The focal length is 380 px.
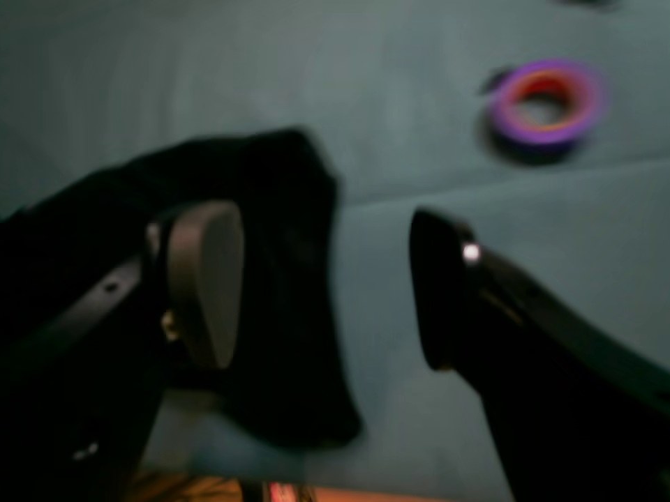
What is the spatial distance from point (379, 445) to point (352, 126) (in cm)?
19.9

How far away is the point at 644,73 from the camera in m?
0.215

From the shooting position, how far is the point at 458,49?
0.250 metres

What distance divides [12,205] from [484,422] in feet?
1.393

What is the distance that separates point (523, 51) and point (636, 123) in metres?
0.076

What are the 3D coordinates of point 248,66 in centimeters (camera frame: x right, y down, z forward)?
(-6.8, -14.5, 29.9)

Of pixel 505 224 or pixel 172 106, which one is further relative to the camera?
pixel 172 106

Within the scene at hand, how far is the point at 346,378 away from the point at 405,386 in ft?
0.113

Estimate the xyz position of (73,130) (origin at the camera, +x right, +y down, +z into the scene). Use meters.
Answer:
(-0.240, -0.111, 0.342)

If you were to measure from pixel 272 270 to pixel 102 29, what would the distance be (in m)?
0.313

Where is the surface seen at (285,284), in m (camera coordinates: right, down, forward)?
(-0.032, 0.021, 0.244)

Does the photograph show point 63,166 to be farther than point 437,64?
Yes

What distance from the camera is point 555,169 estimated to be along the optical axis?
0.711 ft

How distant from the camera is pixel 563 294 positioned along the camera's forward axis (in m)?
0.202

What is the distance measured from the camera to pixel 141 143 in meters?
0.316

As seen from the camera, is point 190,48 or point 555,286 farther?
point 190,48

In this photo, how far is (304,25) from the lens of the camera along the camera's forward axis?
291 millimetres

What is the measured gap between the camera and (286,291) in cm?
24.3

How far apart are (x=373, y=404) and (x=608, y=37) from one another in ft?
0.827

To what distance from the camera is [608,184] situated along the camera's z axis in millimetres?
208

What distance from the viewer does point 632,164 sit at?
0.207 m
